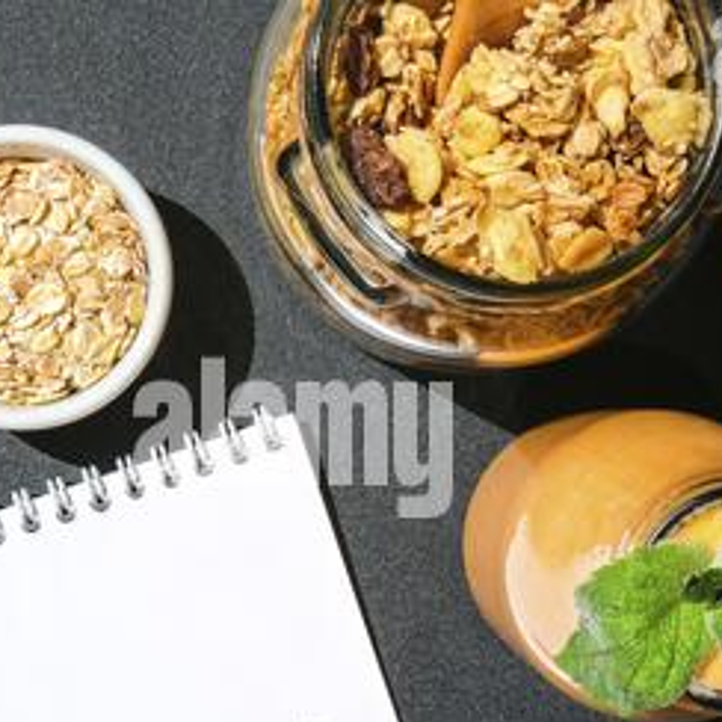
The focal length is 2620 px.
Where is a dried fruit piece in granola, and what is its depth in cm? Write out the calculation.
Position in the image: (377, 170)
Opposite edges: (353, 128), (397, 208)
Size in pixels = √((397 − 353)² + (208 − 128)²) = 91 px
True size ≈ 1.9 cm
Depth = focal length × true size ÷ size in pixels = 2620 × 1.9 ÷ 91 = 54.7 cm
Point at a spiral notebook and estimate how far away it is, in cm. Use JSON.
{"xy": [75, 690], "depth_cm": 62.4}
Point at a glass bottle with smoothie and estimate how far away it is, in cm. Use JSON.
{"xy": [616, 516], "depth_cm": 55.6}
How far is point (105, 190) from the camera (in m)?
0.60
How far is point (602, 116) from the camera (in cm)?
55.8
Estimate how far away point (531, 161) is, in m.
0.56
